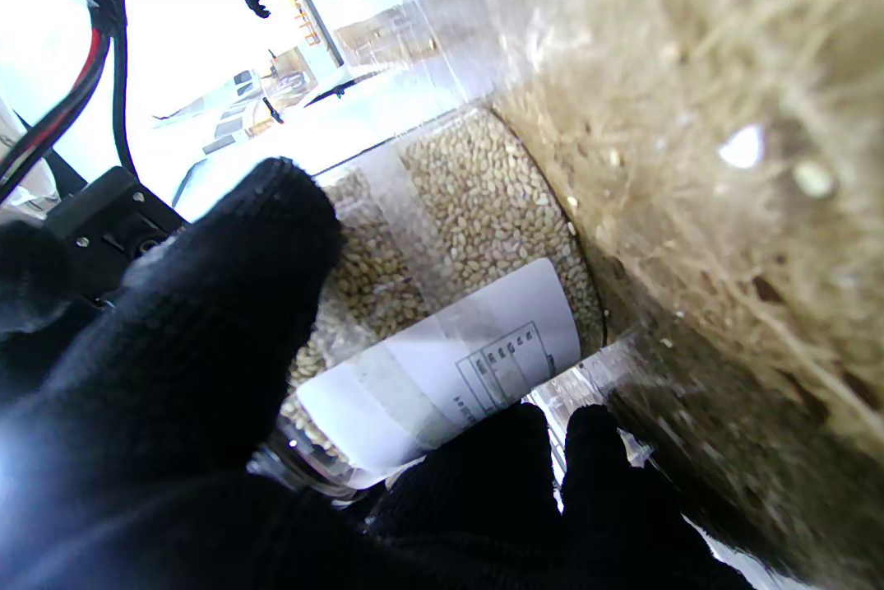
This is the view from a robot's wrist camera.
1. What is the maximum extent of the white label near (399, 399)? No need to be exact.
6 cm
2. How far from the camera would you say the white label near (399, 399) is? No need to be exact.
10 cm
